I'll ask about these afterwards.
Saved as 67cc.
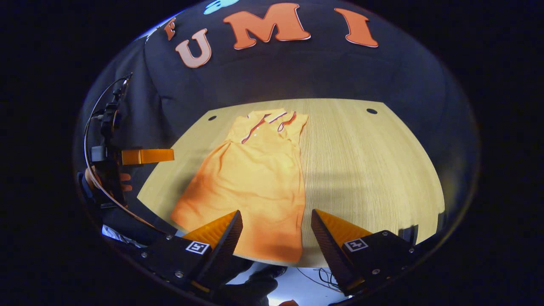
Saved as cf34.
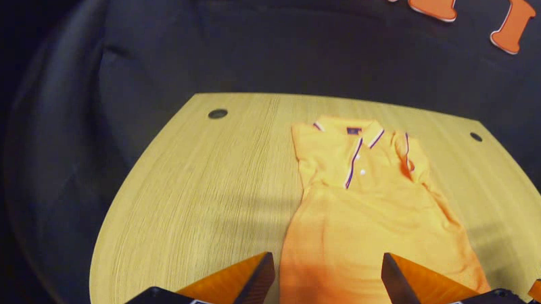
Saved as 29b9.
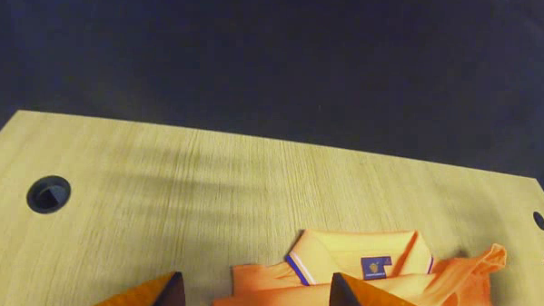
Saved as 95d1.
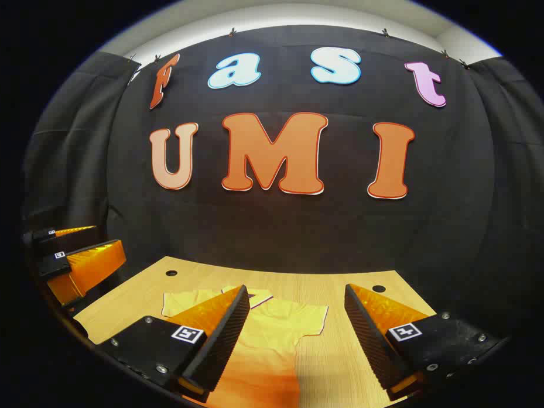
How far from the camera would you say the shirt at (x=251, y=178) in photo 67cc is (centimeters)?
32.8 centimeters.
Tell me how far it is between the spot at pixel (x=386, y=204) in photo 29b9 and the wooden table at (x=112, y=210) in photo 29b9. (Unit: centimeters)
33.0 centimeters.
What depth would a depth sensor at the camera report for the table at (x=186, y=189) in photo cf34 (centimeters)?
41.0 centimeters.
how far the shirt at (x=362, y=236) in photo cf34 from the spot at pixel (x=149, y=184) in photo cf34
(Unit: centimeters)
44.8 centimeters.
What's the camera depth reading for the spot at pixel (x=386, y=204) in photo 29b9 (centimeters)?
35.6 centimeters.
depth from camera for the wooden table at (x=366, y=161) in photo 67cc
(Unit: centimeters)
28.9 centimeters.
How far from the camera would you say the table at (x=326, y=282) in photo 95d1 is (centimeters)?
61.2 centimeters.
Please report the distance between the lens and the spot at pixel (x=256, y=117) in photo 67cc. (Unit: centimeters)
56.6 centimeters.
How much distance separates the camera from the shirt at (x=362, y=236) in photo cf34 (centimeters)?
29.4 centimeters.
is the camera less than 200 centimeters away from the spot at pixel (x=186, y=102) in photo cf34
Yep.
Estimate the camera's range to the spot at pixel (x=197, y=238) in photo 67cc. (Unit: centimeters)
7.7 centimeters.
